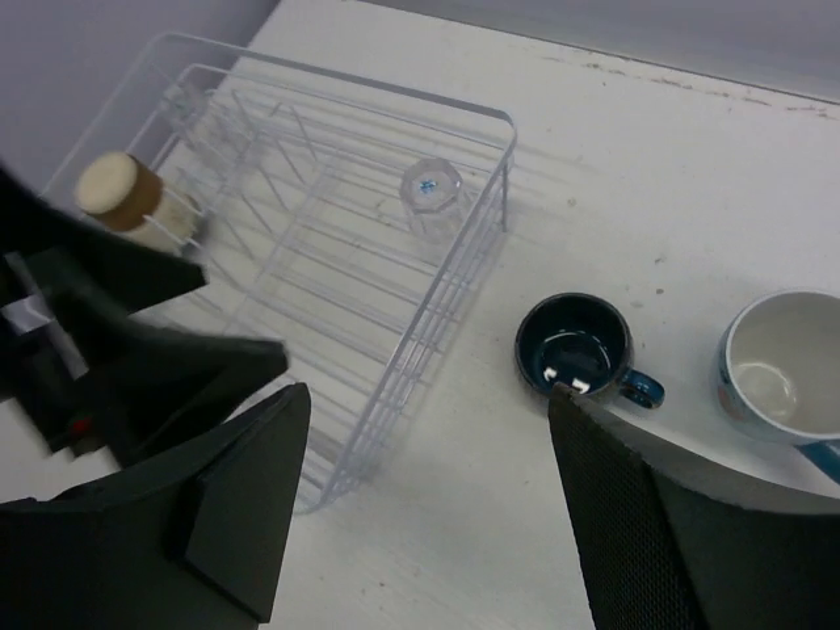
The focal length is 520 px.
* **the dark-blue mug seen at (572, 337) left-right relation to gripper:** Right
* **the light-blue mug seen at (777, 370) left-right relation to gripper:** Right
